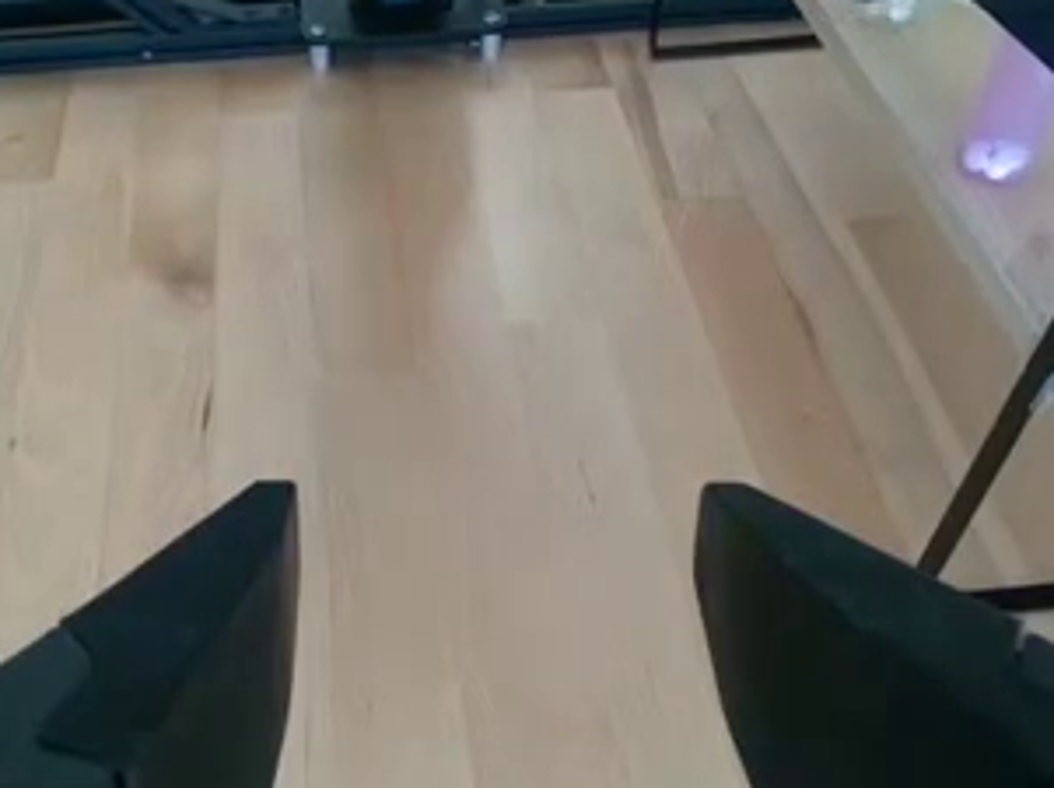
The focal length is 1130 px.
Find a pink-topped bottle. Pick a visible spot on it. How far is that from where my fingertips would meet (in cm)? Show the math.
Where the fingertips would meet: pixel (485, 546), depth: about 10.9 cm
Pink-topped bottle: pixel (1024, 92), depth: about 36.8 cm
Forward = object depth - fingertip depth = 36.8 - 10.9 = 25.9 cm
Right of the fingertips: about 20.3 cm
Down from the fingertips: about -10.5 cm
Straight-line distance = sqrt(forward^2 + right^2 + down^2) = sqrt(25.9^2 + 20.3^2 + (-10.5)^2) = 34.5 cm
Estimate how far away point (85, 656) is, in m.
0.071
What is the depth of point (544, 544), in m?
0.468
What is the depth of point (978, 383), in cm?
51.9
